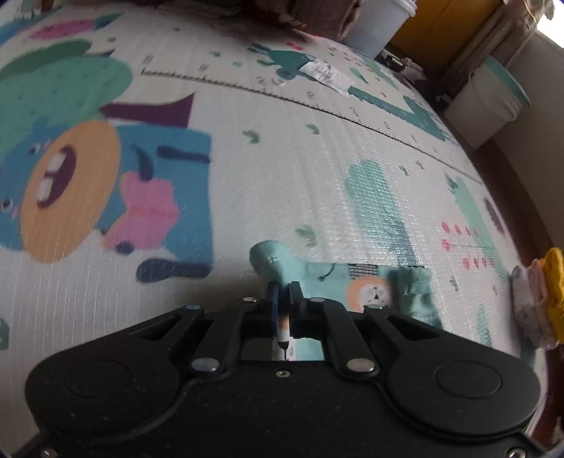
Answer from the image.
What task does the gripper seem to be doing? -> Picking up or handling a small cloth
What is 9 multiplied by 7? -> Nine multiplied by seven is 63.
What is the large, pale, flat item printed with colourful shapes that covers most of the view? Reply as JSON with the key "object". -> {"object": "play mat"}
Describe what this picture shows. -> A black two-fingered gripper is over a small teal piece of fabric on a pale mat printed with colourful shapes, with white containers and a yellow item in the background.
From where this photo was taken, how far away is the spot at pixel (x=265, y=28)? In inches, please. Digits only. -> 23.6
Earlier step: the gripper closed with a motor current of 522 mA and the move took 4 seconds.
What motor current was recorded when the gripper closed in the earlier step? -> 522 mA
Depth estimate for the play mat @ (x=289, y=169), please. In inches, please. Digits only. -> 11.9
